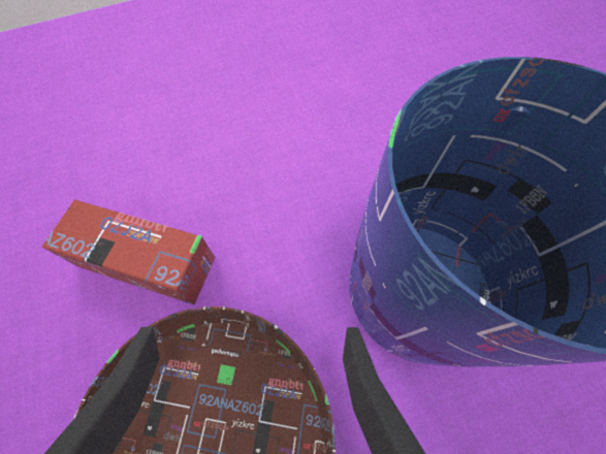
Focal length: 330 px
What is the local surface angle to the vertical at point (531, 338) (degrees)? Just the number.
0
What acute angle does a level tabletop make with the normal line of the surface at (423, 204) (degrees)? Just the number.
5
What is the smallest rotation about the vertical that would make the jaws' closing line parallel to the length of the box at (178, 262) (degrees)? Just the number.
18
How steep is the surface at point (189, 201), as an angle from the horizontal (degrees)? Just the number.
0
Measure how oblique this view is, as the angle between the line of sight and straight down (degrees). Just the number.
26
